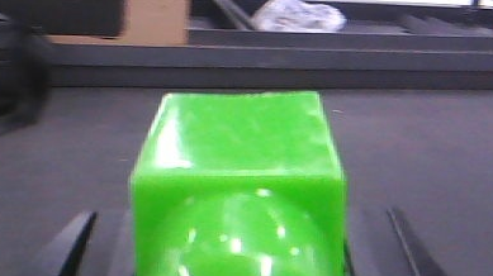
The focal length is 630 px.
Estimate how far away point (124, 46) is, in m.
1.008
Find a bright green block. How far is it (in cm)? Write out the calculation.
Pixel: (240, 182)
Endpoints: (136, 248), (342, 248)
Size in pixels = 342 − 136 = 206 px
Physical size ≈ 3.1 cm
Depth = focal length × physical size ÷ size in pixels = 630 × 3.1 ÷ 206 = 9.5 cm
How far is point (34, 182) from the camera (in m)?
0.719
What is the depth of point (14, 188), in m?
0.703
